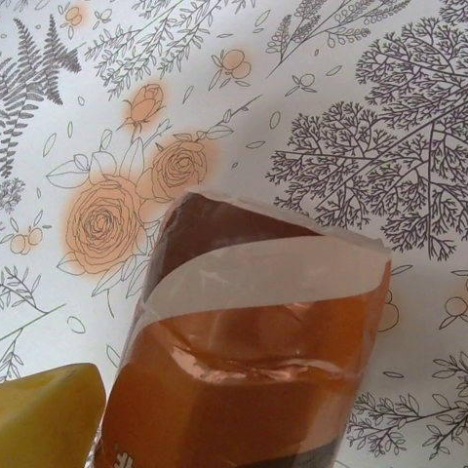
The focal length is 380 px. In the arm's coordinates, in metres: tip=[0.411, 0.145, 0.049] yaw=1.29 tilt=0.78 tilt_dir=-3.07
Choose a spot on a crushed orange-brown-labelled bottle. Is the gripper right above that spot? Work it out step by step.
Crushed orange-brown-labelled bottle: pixel (254, 331)
Going straight down, the gripper lands at: (291, 378)
Error right in the picture ~ 0.003 m
Error up in the picture ~ 0.011 m
Picture right, in the arm's axes = (cos(yaw), sin(yaw)) = (cos(1.29), sin(1.29)) = (0.277, 0.961)
Picture up, in the arm's axes = (-sin(yaw), cos(yaw)) = (-0.961, 0.277)
Move = error right * picture right + error up * picture up = 0.003 * (0.277, 0.961) + 0.011 * (-0.961, 0.277) = (-0.010, 0.006) m
Goal = tip + move = (0.411, 0.145) + (-0.010, 0.006) = (0.401, 0.151) m
Distance to move = sqrt((-0.010)**2 + 0.006**2) = 0.012 m
Lined up (within 0.02 m)? 0.012 < 0.02, so yes
